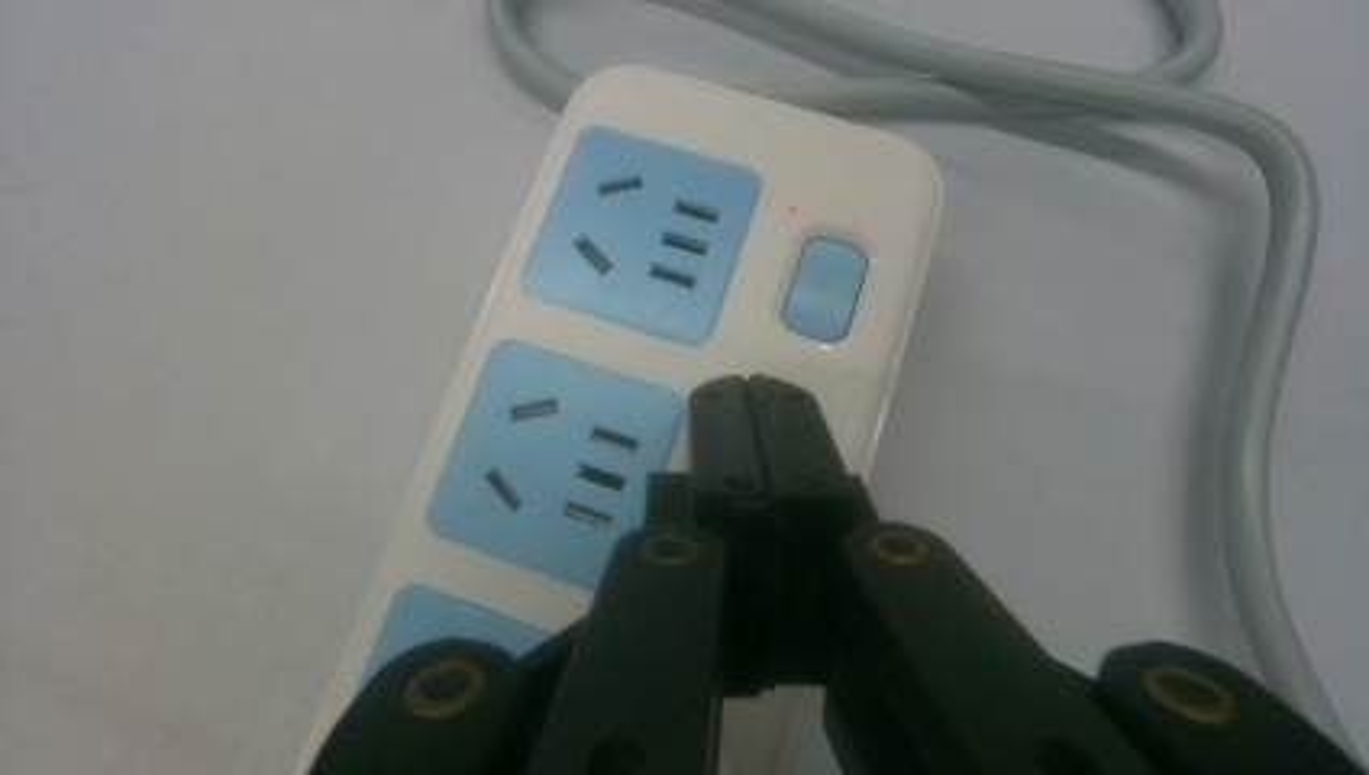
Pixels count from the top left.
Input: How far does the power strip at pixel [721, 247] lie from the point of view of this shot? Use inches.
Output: About 4.7 in.
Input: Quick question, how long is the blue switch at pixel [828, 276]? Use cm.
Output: About 1.8 cm.
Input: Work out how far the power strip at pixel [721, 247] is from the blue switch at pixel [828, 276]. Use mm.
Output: About 19 mm.
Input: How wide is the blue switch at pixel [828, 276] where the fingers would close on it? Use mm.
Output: About 11 mm.
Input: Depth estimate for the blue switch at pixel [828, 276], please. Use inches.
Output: About 4.7 in.
